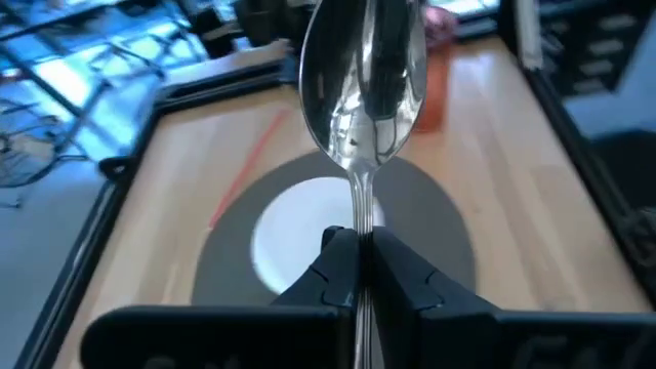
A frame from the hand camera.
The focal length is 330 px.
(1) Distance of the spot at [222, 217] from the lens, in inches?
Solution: 21.1
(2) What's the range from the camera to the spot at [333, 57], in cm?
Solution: 10.2
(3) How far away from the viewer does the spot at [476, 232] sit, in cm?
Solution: 40.9
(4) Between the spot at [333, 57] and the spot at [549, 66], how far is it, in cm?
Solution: 60.8
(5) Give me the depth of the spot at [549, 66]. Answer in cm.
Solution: 55.6
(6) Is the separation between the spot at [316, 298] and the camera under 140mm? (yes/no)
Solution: Yes
